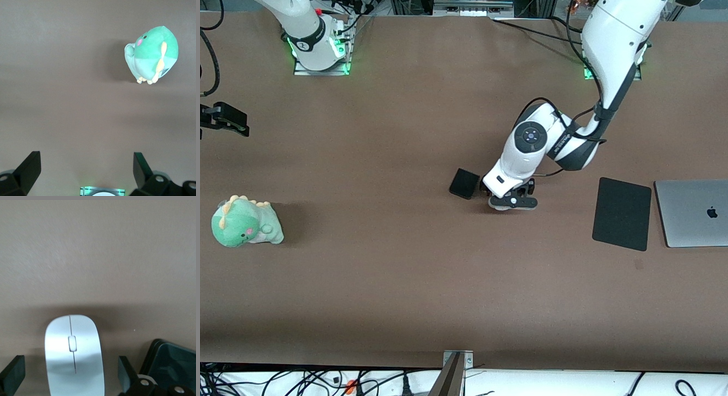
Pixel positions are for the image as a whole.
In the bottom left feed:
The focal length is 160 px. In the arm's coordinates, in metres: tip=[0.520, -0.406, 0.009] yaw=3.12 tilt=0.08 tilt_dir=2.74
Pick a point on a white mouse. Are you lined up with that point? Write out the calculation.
White mouse: at (73, 359)
Going straight down, the gripper lands at: (71, 359)
Error right in the picture ≈ 0.002 m
Error up in the picture ≈ 0.001 m
Picture right, in the arm's axes = (cos(yaw), sin(yaw)) = (cos(3.12), sin(3.12)) = (-1.000, 0.022)
Picture up, in the arm's axes = (-sin(yaw), cos(yaw)) = (-0.022, -1.000)
Move = error right × picture right + error up × picture up = 0.002 × (-1.000, 0.022) + 0.001 × (-0.022, -1.000) = (-0.002, -0.001) m
New position = tip + move = (0.520, -0.406) + (-0.002, -0.001) = (0.518, -0.407) m
Distance to move = √((-0.002)² + (-0.001)²) = 0.002 m
Lined up (within 0.02 m)? 0.002 < 0.02, so yes
